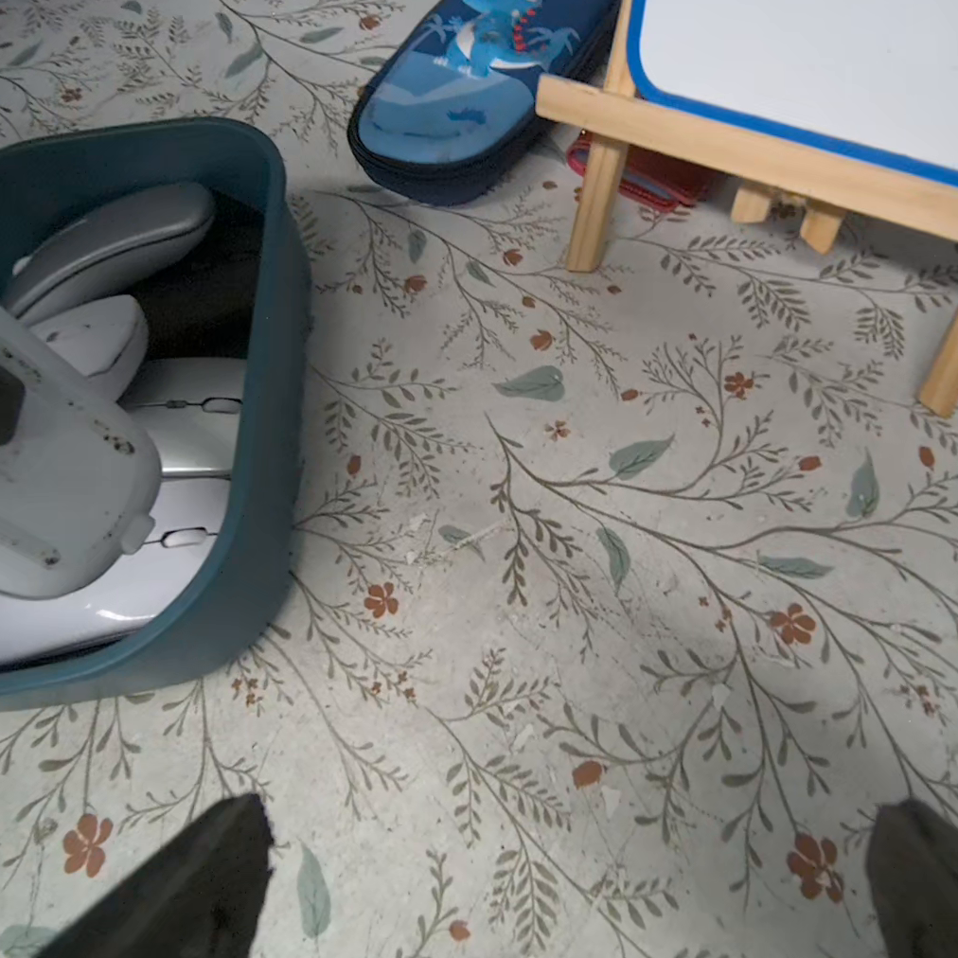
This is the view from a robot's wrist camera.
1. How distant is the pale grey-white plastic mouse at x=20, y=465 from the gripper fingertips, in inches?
6.4
